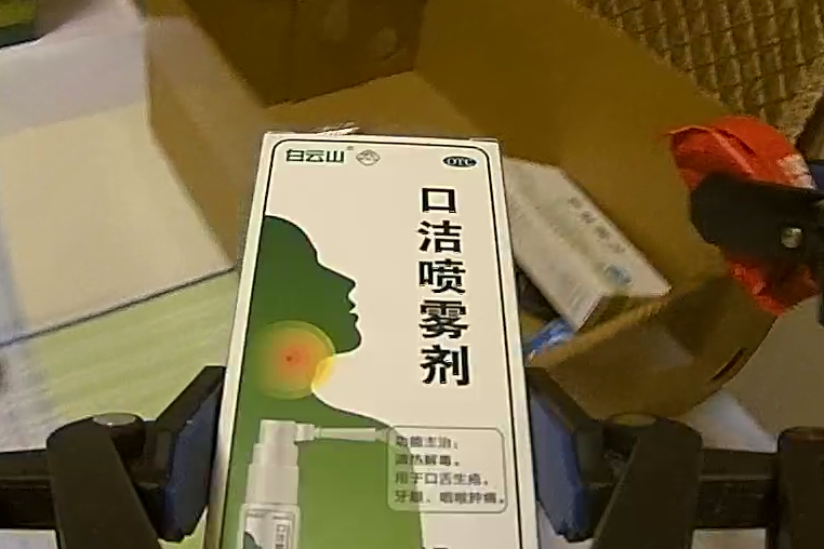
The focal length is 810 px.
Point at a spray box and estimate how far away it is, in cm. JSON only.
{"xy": [371, 473], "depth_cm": 12.4}
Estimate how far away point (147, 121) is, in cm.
52.0
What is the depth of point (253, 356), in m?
0.139
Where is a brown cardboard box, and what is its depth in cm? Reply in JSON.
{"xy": [383, 25], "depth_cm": 55.5}
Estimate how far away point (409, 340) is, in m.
0.142
